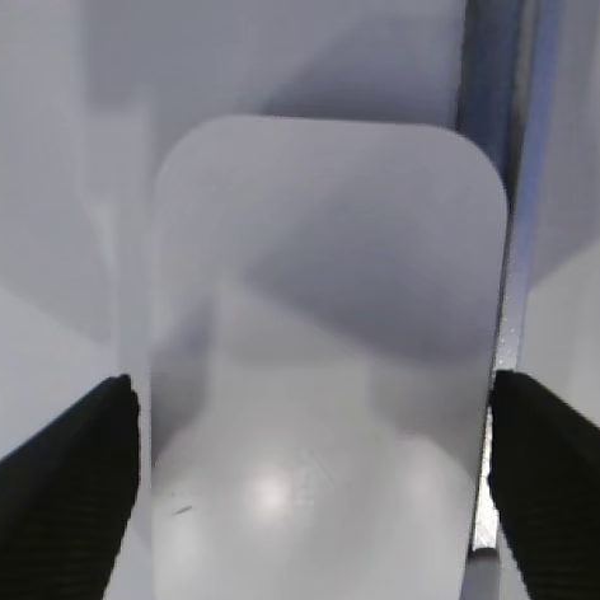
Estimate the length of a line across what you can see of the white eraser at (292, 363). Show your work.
Real span ≈ 6.0 cm
Edge pixels: (154, 362), (490, 365)
Span in pixels = √((490 - 154)² + (365 - 362)²) = 336 px
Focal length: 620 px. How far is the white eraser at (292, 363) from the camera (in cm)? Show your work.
Depth = focal length × real span / span in pixels = 620 × 6.0 / 336 = 11.1 cm
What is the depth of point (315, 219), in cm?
10.7
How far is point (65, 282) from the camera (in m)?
0.147
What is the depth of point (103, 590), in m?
0.103
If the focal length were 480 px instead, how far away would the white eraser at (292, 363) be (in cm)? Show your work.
Depth = focal length × real span / span in pixels = 480 × 6.0 / 336 = 8.6 cm
